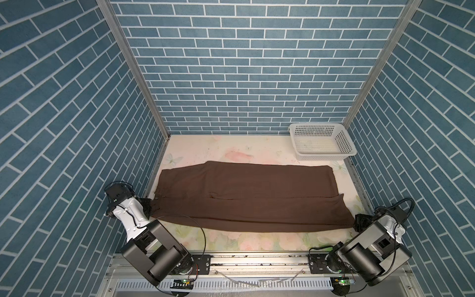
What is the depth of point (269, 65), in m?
0.902
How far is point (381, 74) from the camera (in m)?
0.901
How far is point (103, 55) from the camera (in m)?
0.719
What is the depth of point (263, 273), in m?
0.746
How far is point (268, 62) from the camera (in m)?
0.892
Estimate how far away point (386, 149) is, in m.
0.865
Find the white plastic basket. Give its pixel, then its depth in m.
(311, 141), 1.200 m
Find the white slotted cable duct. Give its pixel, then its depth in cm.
(199, 285), 71.2 cm
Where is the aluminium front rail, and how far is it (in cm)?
(114, 265), 75.7 cm
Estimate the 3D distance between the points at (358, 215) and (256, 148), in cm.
63.7
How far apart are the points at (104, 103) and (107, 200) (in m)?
0.388
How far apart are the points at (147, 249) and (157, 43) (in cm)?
83.8
